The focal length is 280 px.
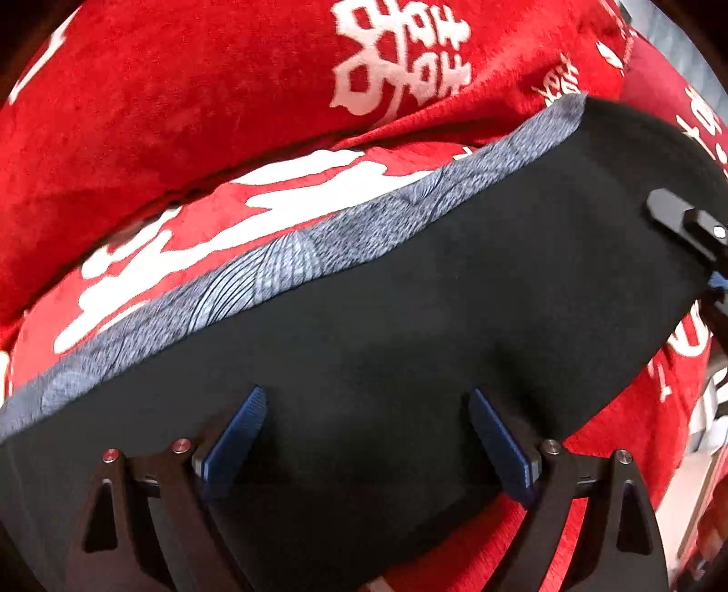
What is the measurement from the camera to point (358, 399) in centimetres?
10.9

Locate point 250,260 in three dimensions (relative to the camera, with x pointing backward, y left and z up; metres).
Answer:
(-0.134, 0.059, 0.026)

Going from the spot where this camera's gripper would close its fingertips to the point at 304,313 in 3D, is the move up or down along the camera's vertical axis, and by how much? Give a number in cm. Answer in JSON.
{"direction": "up", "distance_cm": 3.3}

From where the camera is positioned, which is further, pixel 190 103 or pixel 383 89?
pixel 383 89

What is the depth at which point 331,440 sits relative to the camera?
101 millimetres

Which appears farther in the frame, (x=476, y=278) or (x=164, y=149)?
(x=164, y=149)

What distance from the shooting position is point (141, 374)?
107 millimetres

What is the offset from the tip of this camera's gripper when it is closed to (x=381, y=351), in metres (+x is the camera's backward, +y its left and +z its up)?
(0.011, -0.007, 0.017)

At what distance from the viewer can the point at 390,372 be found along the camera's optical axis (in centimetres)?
11.6

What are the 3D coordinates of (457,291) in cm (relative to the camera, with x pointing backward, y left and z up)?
(-13.5, -4.6, 1.0)

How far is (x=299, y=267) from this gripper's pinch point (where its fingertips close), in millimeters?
66

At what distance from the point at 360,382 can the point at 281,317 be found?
0.048 metres

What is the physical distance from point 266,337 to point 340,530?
9.0 centimetres

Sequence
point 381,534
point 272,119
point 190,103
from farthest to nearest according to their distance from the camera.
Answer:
1. point 272,119
2. point 190,103
3. point 381,534

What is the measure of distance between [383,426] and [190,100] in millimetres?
252

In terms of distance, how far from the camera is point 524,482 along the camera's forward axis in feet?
0.197

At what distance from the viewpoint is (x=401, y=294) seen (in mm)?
134

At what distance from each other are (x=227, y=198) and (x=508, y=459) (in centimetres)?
25.9

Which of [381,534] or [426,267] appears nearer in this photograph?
[381,534]

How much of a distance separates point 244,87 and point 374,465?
26.0 centimetres

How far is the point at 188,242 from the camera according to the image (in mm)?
180

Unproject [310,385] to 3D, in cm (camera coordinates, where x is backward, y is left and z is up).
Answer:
(-11.1, 2.3, -3.1)

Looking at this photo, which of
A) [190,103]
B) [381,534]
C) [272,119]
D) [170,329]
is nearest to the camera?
[381,534]

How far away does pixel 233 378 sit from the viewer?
0.111 metres

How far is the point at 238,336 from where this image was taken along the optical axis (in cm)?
12.0

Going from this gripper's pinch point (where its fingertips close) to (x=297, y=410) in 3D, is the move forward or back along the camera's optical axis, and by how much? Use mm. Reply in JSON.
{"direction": "back", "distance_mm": 25}

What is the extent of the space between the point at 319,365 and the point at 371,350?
0.023 metres
